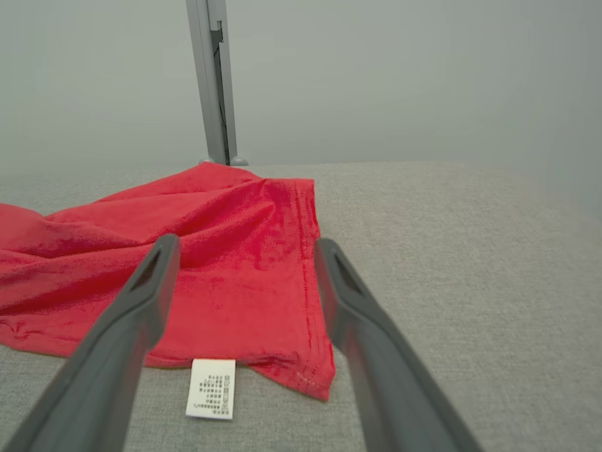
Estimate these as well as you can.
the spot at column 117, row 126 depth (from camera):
662 millimeters
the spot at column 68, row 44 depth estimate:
565 millimeters
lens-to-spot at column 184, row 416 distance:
178 millimeters
